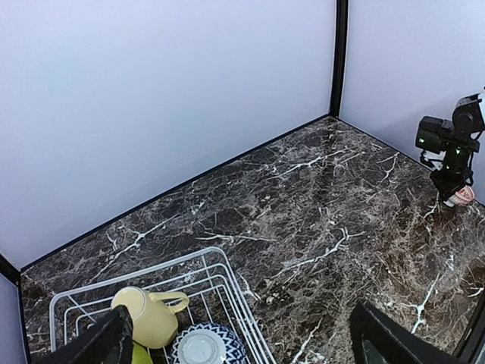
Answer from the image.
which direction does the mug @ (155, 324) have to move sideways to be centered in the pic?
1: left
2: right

2

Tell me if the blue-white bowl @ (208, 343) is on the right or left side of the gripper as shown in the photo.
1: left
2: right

1

